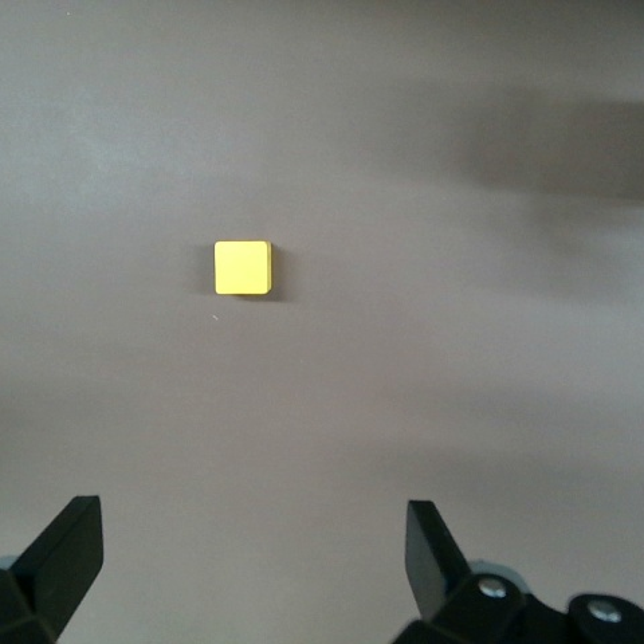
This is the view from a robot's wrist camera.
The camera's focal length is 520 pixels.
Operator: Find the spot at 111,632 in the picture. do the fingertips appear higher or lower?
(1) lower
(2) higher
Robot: (2) higher
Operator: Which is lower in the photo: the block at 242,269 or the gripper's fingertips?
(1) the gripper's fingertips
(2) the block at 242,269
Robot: (1) the gripper's fingertips
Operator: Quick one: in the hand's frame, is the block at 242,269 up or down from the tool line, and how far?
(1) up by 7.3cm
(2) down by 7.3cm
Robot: (1) up by 7.3cm
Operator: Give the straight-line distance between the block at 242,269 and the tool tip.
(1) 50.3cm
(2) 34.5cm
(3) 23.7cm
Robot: (2) 34.5cm
